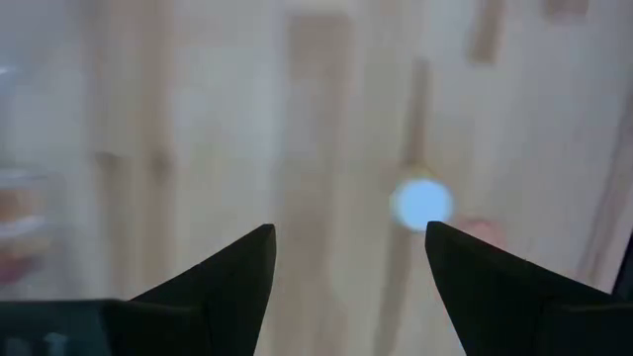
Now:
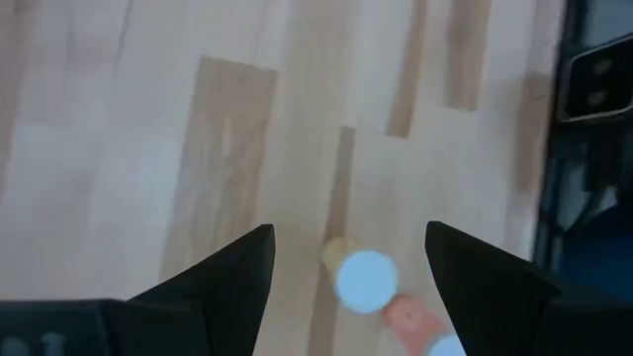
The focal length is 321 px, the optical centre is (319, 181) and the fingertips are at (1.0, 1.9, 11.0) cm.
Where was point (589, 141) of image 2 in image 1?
out of view
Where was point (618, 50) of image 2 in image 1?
out of view
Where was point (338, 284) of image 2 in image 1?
[402, 207]
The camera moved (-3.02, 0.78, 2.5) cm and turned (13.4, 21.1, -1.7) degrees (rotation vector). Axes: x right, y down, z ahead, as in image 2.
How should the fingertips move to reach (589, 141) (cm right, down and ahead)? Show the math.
In image 1: out of view, so can't triangulate
Depth ≈ 19.8 cm
Right of the camera ≈ 16.9 cm
Down from the camera ≈ -2.5 cm
From the fingertips = (right, down, depth) − fingertips = (16.9, -2.5, 19.8) − (1.0, 1.9, 11.0) = (15.9, -4.4, 8.8) cm
Would the fingertips close on that exact spot? no
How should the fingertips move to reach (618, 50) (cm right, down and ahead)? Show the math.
In image 1: out of view, so can't triangulate
Depth ≈ 18.4 cm
Right of the camera ≈ 17.3 cm
Down from the camera ≈ -7.5 cm
From the fingertips = (right, down, depth) − fingertips = (17.3, -7.5, 18.4) − (1.0, 1.9, 11.0) = (16.3, -9.4, 7.4) cm
Would the fingertips close on that exact spot? no
